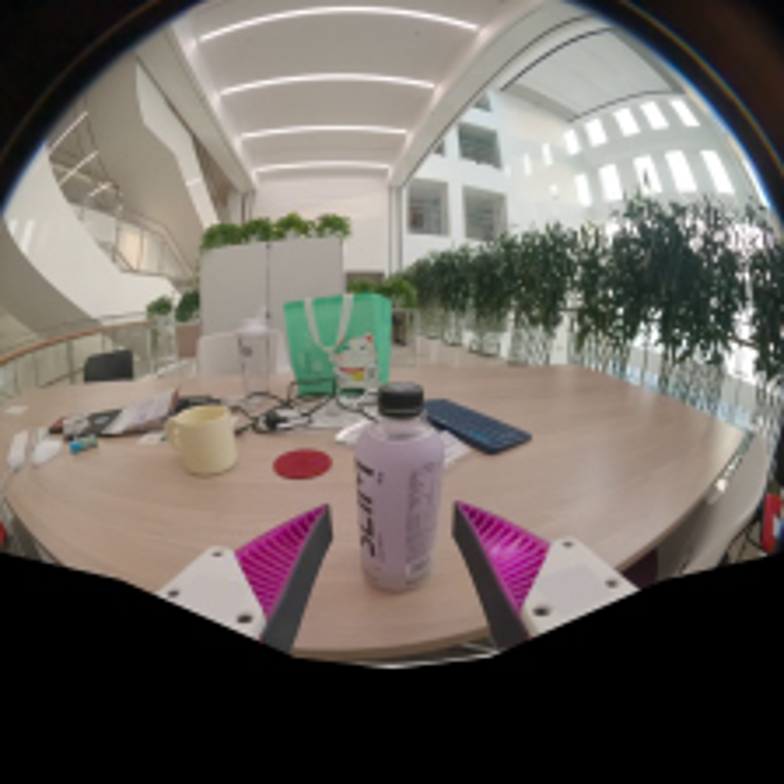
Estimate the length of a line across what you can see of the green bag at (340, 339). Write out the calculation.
True size ~ 23.5 cm
Opposite edges: (336, 295), (345, 386)
Apparent size = sqrt((345 - 336)**2 + (386 - 295)**2) = 91 px
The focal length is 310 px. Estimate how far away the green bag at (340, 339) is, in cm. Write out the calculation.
Depth = focal length * true size / apparent size = 310 * 23.5 / 91 = 80.1 cm
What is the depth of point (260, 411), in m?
0.663
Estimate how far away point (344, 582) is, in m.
0.224
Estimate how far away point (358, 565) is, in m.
0.248
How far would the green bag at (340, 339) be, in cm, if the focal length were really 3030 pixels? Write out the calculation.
Depth = focal length * true size / apparent size = 3030 * 23.5 / 91 = 782.5 cm
